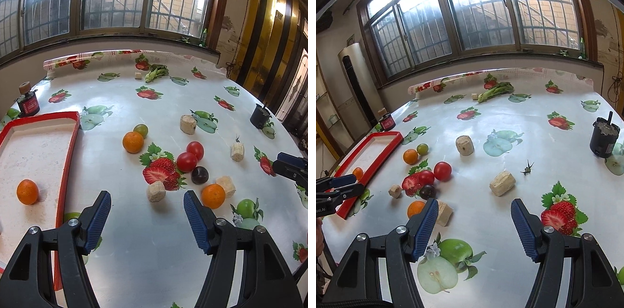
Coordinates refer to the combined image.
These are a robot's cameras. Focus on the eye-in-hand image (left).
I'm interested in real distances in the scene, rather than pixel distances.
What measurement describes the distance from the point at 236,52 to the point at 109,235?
1.741 metres

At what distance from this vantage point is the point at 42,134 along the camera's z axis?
0.777ft

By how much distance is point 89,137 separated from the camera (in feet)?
0.827

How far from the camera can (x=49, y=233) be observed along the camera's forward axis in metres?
0.060

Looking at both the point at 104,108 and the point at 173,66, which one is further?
the point at 173,66

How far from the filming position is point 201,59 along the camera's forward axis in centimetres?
57.5

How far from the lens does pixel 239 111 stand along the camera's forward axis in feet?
1.424

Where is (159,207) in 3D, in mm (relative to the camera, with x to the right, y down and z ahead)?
(7, 72, 188)

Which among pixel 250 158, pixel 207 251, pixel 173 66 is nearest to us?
pixel 207 251

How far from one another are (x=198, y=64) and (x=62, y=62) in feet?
1.965

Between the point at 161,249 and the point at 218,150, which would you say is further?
the point at 218,150

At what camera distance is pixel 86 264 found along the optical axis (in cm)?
12.1

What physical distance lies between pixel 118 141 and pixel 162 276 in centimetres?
22.4

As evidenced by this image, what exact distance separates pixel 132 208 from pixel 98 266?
0.295 ft

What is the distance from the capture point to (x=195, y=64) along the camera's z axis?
0.590 m

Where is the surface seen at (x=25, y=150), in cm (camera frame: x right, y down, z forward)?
(-25.1, -0.8, 20.4)

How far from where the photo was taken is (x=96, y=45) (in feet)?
3.063
